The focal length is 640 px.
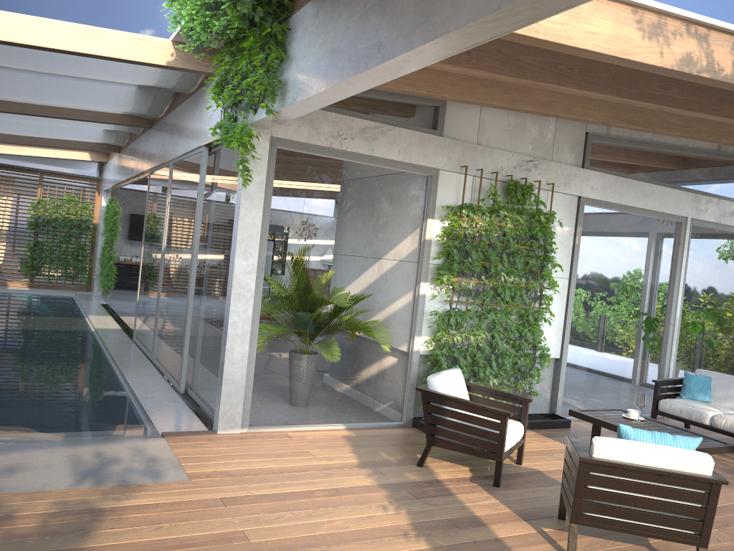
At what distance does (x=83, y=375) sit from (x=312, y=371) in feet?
10.9

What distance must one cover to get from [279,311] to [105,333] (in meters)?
6.00

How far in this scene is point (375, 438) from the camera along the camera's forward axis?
597cm

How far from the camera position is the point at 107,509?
3821mm

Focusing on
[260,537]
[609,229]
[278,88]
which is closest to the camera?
[260,537]

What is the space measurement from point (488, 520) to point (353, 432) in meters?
2.05

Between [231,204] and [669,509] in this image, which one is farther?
[231,204]

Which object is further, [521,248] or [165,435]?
[521,248]

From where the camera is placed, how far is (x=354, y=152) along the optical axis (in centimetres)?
602

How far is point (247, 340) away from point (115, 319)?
25.2ft

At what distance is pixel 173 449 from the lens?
5.04 meters

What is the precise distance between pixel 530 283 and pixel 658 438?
312 centimetres

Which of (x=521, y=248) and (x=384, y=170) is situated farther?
(x=521, y=248)

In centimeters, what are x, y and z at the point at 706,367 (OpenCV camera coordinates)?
(470, 128, 881)

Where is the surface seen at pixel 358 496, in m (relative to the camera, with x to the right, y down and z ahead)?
(-0.06, 1.55, 4.47)

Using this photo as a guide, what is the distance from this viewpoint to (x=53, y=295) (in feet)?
52.8

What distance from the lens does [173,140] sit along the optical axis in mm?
8511

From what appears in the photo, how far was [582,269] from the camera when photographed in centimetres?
757

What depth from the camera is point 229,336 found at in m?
5.56

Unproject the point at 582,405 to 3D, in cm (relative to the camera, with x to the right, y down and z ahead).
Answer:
(262, 158, 774)

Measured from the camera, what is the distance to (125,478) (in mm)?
4348

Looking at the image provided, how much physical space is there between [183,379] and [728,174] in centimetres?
763

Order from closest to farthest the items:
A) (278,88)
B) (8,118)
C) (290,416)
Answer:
(278,88) < (290,416) < (8,118)
